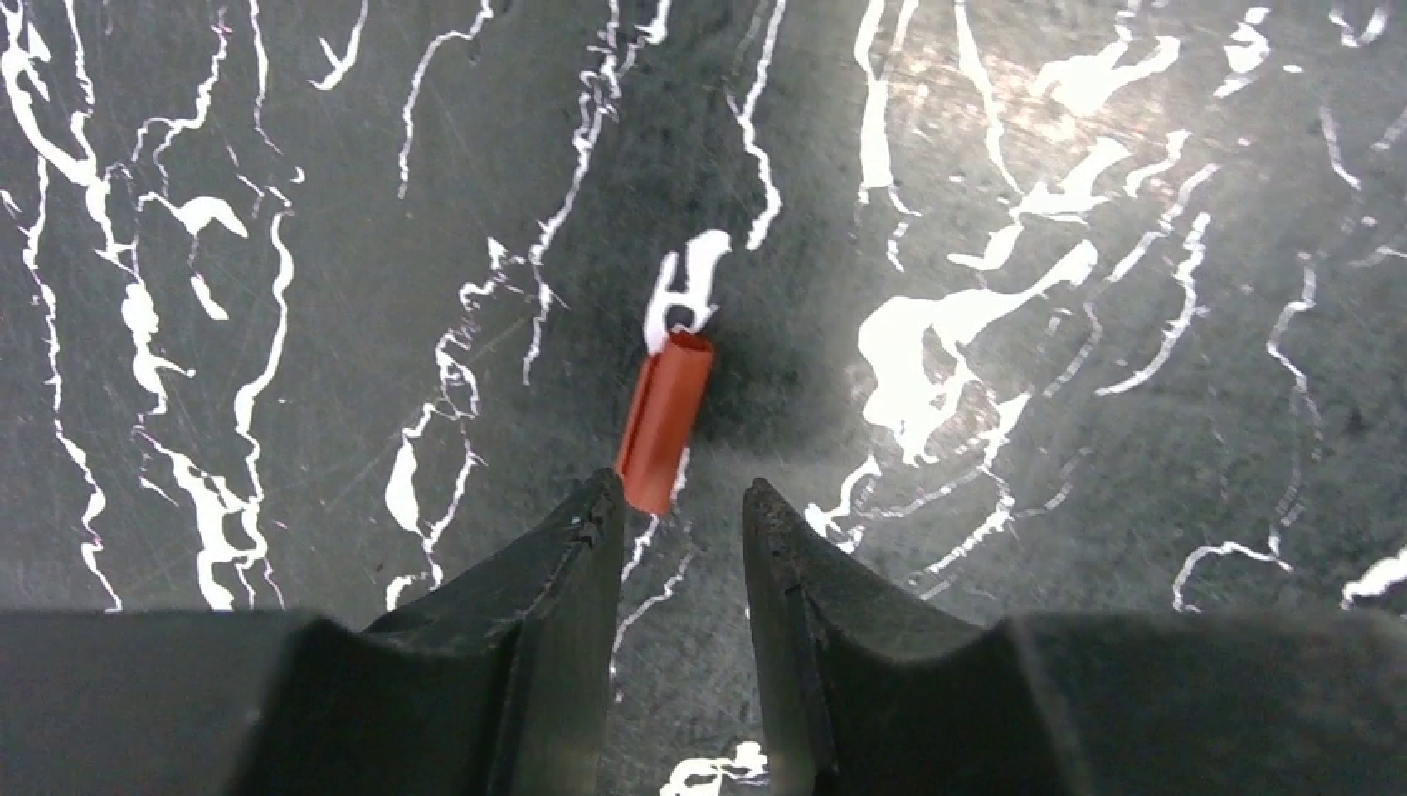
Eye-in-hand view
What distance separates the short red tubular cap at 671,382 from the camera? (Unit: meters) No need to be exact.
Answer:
Somewhere near 0.15m.
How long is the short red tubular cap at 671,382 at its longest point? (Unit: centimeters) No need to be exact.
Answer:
Estimated 4cm.
